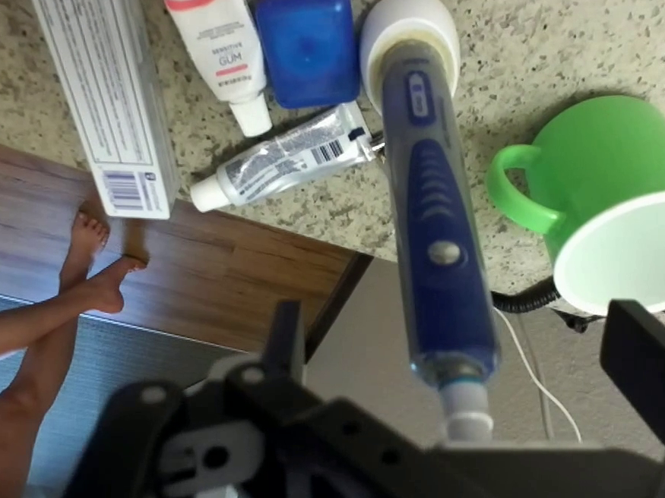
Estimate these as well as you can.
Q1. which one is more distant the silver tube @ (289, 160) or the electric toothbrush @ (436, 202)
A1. The silver tube

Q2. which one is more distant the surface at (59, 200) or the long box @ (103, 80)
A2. The surface at (59, 200)

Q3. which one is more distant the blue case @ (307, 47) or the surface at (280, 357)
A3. The blue case @ (307, 47)

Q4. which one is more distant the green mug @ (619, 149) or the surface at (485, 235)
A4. The surface at (485, 235)

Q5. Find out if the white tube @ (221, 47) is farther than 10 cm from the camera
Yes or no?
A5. Yes

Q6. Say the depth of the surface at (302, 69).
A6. 0.255 m

